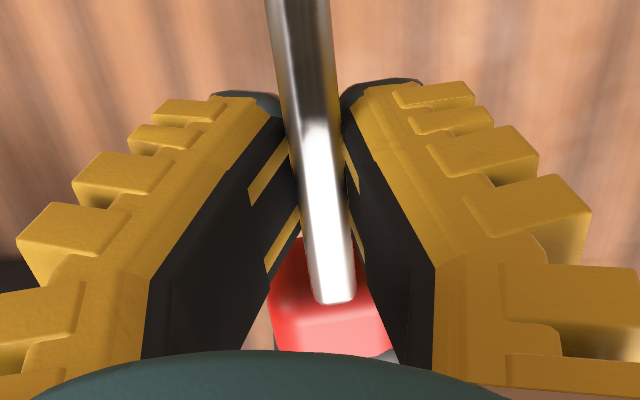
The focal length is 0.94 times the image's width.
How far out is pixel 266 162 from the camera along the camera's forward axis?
0.351ft

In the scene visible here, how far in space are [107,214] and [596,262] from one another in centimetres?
33.3

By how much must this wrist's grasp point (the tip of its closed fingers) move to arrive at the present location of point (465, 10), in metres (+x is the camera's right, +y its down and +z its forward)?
(0.064, -0.079, 0.143)

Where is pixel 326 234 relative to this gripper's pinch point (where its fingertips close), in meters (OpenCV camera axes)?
(0.002, 0.010, 0.001)

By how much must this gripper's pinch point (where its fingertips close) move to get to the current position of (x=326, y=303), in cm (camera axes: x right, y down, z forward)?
(0.2, 2.6, 1.4)

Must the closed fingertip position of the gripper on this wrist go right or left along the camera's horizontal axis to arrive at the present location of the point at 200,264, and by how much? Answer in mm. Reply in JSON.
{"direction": "left", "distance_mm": 17}

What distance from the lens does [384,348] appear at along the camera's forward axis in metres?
0.144

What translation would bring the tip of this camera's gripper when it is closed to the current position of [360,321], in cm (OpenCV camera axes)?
(1.0, 3.1, 1.7)

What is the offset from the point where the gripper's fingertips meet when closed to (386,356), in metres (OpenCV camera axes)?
(0.017, 0.041, 0.027)

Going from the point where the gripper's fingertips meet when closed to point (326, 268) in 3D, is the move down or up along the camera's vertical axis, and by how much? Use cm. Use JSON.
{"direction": "down", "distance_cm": 1.8}

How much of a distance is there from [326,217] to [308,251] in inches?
0.42

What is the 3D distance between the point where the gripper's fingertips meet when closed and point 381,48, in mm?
172

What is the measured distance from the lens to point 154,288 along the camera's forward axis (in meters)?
0.081

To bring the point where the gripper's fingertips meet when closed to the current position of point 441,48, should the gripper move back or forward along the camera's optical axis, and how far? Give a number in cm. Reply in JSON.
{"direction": "forward", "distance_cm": 15.5}

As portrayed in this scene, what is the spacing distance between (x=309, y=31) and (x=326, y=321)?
68 mm

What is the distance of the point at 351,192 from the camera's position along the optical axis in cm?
11.3

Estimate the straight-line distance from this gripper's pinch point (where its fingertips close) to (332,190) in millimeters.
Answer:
7

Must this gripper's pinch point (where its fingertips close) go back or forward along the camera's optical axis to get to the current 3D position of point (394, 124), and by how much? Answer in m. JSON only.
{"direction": "back", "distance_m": 0.018}

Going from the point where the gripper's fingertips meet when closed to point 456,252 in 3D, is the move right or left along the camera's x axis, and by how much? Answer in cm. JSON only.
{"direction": "right", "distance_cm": 1.8}

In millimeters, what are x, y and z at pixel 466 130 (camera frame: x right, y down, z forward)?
(24, -11, 99)
